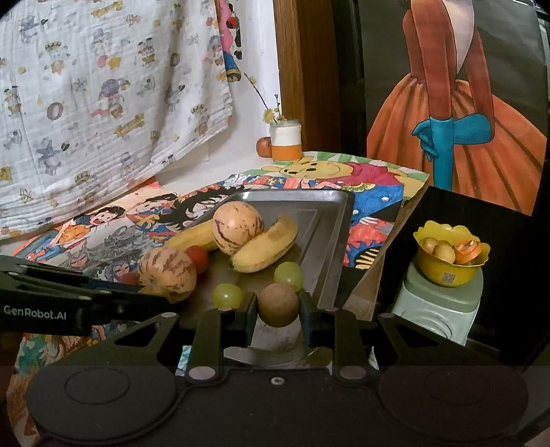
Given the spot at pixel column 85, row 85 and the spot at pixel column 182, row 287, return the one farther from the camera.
the spot at pixel column 85, row 85
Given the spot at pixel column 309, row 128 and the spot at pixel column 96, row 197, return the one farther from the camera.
the spot at pixel column 309, row 128
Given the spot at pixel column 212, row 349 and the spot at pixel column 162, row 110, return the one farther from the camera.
the spot at pixel column 162, row 110
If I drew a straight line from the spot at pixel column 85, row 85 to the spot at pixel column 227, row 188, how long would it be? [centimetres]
37.1 centimeters
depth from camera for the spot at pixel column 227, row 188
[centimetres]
49.3 centimeters
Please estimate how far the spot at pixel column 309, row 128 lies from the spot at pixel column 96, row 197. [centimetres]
57.4 centimeters
